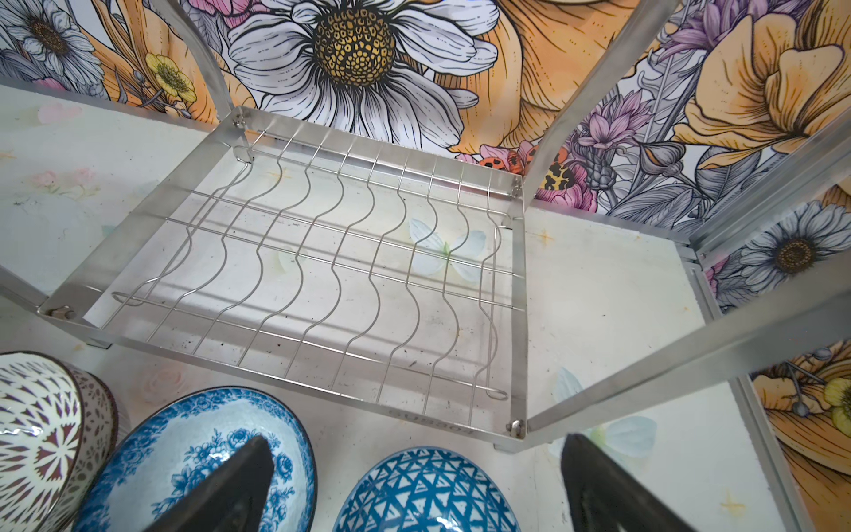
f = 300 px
vertically in the picture, does the blue floral bowl @ <190, 436> go down or up to reach the steel dish rack @ <317, 263>?
a. down
b. up
b. up
Does moving the blue floral bowl @ <190, 436> to where the steel dish rack @ <317, 263> is mean moving it farther from the camera or closer to the camera?
a. farther
b. closer
a. farther
is the steel dish rack @ <317, 263> left of your jaws?
a. No
b. Yes
b. Yes
Is it left or right that the blue floral bowl @ <190, 436> needs to move in order to be horizontally centred in the image?
a. right
b. left
a. right
